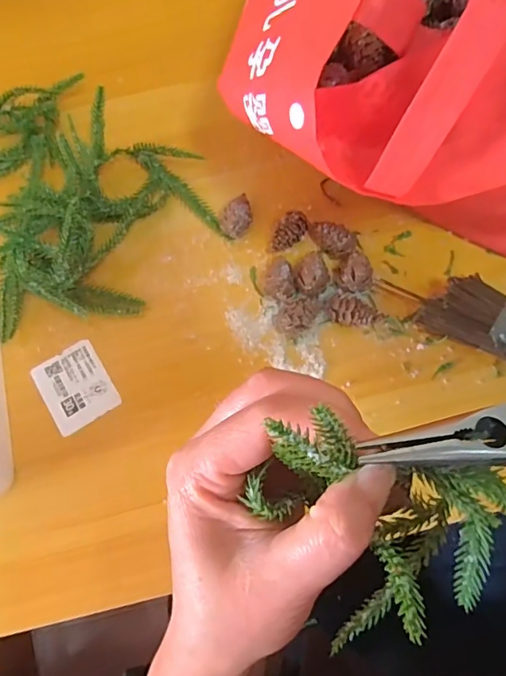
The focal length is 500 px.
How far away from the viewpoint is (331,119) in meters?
0.282

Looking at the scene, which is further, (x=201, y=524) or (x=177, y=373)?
(x=177, y=373)

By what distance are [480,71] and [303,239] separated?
0.181m

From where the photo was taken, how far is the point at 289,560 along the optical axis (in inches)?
6.03

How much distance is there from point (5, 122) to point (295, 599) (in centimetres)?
44.2

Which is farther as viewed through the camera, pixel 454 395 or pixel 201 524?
pixel 454 395

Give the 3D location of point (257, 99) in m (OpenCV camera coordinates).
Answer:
(0.002, -0.131, 0.279)

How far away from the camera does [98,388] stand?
369mm

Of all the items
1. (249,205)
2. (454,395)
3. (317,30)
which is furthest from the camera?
(249,205)

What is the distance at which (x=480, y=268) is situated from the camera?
1.235 feet

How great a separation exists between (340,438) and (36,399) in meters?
0.289

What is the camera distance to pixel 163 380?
36.7 centimetres

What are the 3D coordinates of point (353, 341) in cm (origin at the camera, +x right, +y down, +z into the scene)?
(7.4, 0.2, 36.7)

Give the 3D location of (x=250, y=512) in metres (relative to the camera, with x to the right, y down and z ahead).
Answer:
(-0.001, 0.058, 0.167)

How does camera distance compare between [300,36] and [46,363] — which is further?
[46,363]

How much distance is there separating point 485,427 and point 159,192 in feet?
1.033

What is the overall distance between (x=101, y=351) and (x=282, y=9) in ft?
0.817

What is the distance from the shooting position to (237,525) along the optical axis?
0.550 ft

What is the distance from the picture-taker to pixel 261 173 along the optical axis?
1.327 feet

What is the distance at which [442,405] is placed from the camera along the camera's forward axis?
349 millimetres

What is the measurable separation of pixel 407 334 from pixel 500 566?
0.183m

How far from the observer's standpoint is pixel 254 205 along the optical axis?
399 mm

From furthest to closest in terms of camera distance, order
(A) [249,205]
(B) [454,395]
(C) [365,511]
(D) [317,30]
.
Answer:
(A) [249,205]
(B) [454,395]
(D) [317,30]
(C) [365,511]
